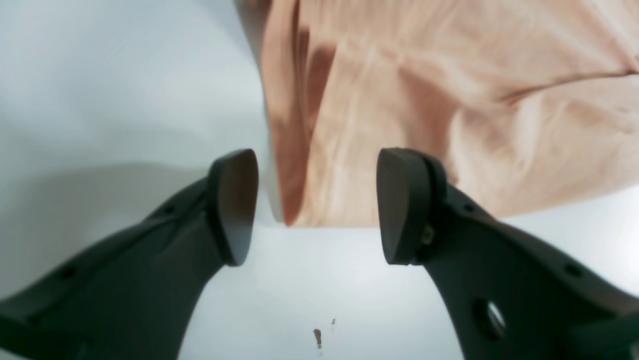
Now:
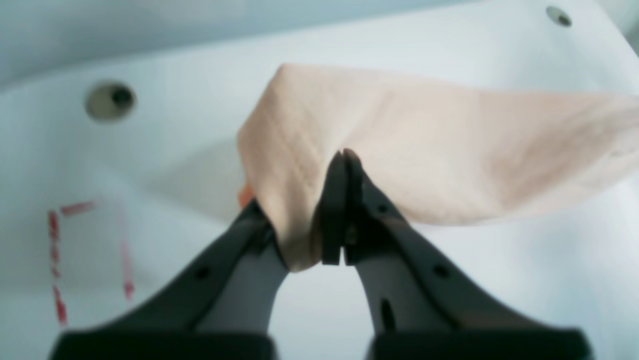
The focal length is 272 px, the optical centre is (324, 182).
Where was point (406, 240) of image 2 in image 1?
on the gripper
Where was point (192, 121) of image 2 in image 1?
out of view
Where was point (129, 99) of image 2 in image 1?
out of view
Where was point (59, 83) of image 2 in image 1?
out of view
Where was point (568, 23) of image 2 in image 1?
out of view
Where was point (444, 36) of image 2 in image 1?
out of view
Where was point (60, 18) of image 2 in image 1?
out of view
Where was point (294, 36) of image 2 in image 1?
out of view
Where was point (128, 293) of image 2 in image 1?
out of view
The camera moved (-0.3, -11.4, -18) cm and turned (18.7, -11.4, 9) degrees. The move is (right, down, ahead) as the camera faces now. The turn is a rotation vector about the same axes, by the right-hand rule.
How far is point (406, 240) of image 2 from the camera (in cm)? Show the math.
Match in image 1: it moves with the camera, so can't triangulate
Depth by eye ≈ 7.4 cm
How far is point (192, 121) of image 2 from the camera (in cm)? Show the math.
Match in image 1: out of view, so can't triangulate
Depth by eye ≈ 41.2 cm
